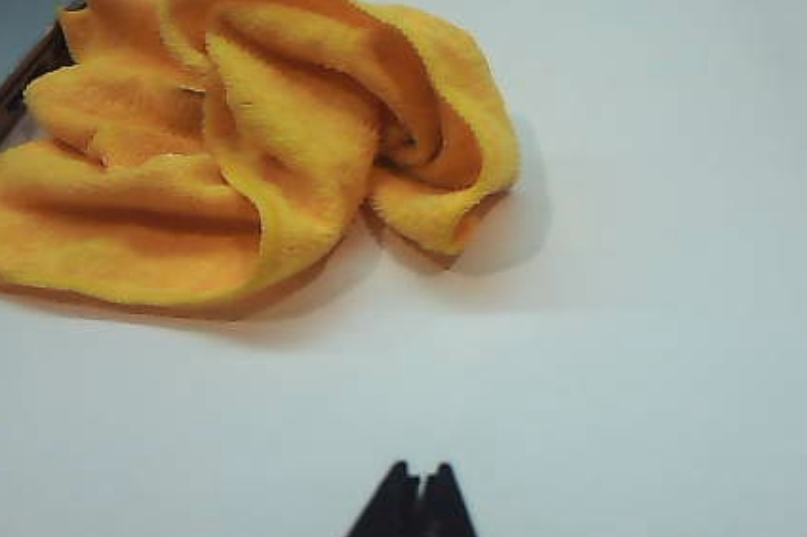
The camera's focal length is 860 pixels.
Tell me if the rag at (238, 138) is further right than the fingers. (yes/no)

no

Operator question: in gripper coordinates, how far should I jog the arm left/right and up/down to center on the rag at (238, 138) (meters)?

left 0.084 m / down 0.063 m

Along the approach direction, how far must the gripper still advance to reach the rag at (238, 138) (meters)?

0.188 m

